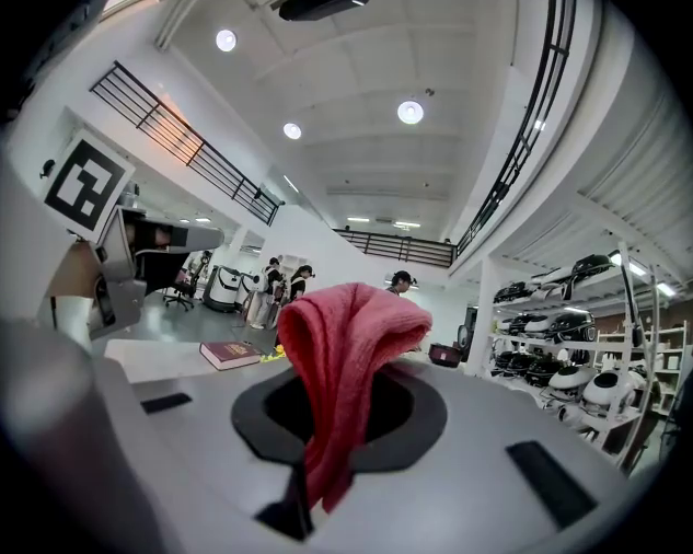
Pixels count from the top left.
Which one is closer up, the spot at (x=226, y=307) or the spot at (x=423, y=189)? spot at (x=226, y=307)
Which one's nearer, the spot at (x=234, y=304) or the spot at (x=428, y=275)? spot at (x=234, y=304)
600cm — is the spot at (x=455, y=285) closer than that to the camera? Yep
